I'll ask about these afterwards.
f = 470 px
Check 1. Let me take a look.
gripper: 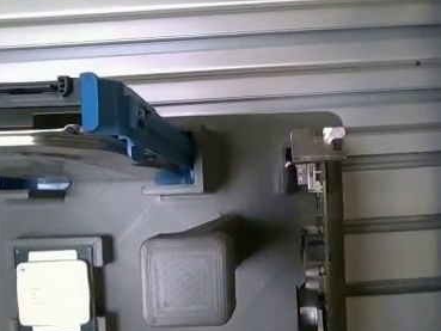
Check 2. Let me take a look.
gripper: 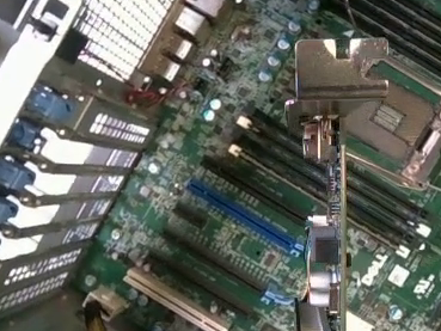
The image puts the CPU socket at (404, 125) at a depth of 327 mm.
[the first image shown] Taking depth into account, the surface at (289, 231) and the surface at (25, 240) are 156 mm apart.
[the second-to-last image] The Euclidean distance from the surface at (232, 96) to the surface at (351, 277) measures 136 mm.
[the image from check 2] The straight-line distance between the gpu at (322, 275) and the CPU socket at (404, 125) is 220 mm.
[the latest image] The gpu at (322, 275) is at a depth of 141 mm.
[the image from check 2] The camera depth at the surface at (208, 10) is 329 mm.
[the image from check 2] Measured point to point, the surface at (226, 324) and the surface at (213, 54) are 196 mm apart.
